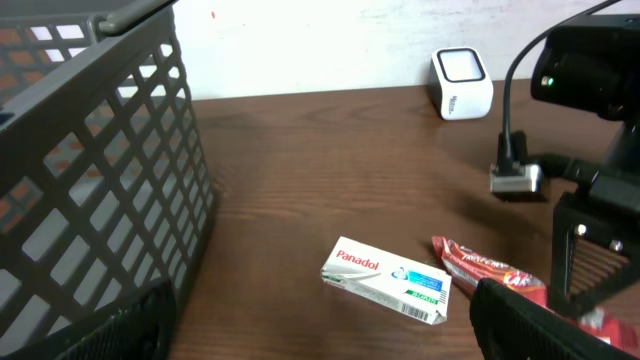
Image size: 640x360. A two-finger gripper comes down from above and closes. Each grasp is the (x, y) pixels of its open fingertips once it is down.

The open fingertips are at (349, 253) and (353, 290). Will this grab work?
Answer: No

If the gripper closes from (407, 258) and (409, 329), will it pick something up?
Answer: Yes

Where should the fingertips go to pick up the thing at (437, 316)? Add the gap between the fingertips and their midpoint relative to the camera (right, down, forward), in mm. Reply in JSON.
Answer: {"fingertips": [[369, 316], [383, 248]], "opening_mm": 85, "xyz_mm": [58, 108, 354]}

